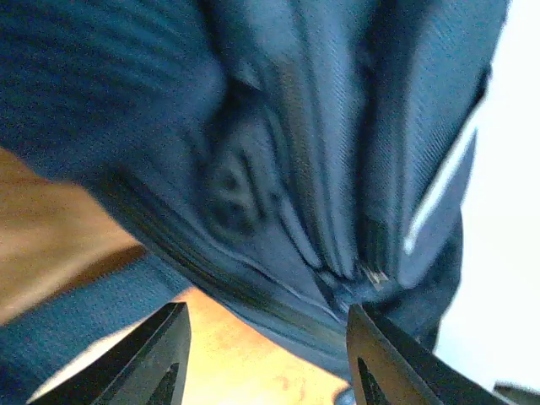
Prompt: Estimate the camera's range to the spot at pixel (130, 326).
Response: 12.0 cm.

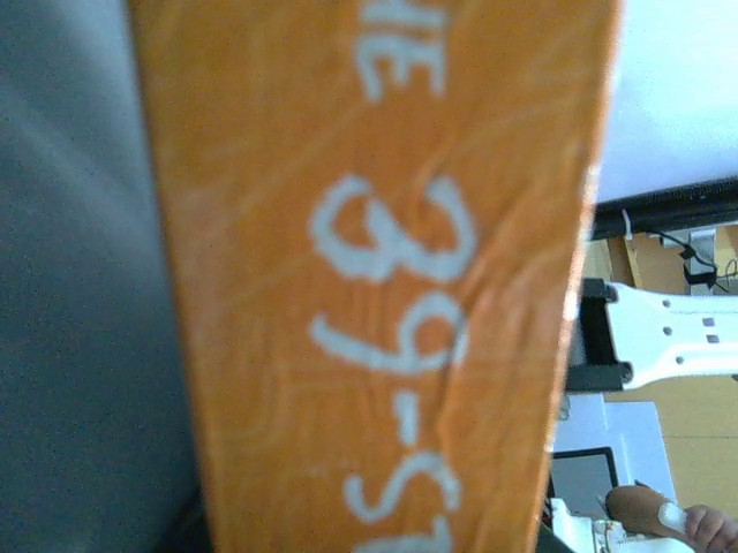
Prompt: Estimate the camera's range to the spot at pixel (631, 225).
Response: 60.4 cm.

